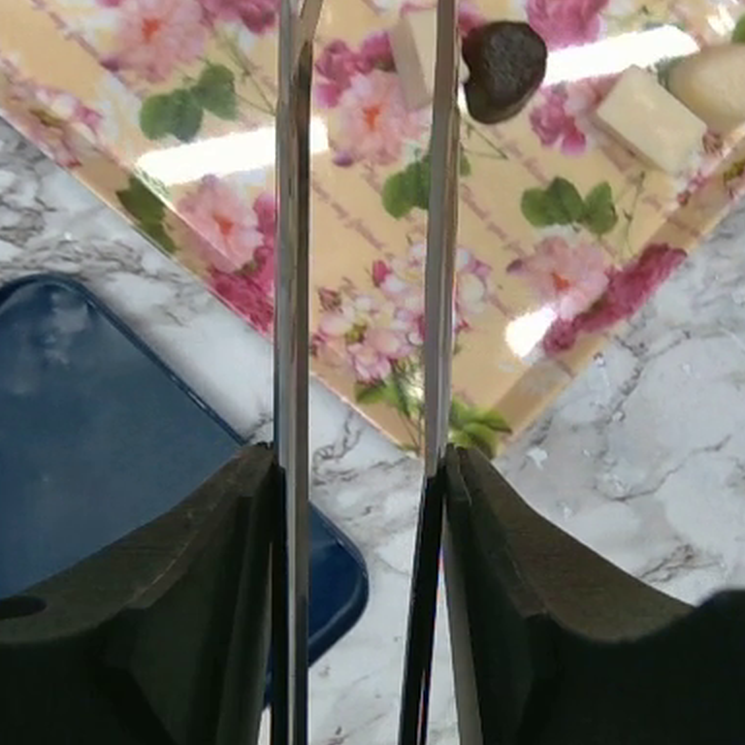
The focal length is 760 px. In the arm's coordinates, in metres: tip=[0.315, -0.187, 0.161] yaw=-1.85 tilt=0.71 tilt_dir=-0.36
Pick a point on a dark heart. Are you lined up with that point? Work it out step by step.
Dark heart: at (503, 63)
Going straight down, the gripper lands at: (351, 353)
Offset right in the picture: about 0.051 m
Offset up in the picture: about 0.101 m
Picture right, in the arm's axes = (cos(yaw), sin(yaw)) = (cos(-1.85), sin(-1.85)) = (-0.276, -0.961)
Picture up, in the arm's axes = (-sin(yaw), cos(yaw)) = (0.961, -0.276)
Move = offset right * picture right + offset up * picture up = 0.051 * (-0.276, -0.961) + 0.101 * (0.961, -0.276) = (0.083, -0.077) m
New position = tip + move = (0.315, -0.187) + (0.083, -0.077) = (0.398, -0.264) m
Distance to move = sqrt(0.083^2 + (-0.077)^2) = 0.113 m
Lined up (within 0.02 m)? 0.113 >= 0.02, so no
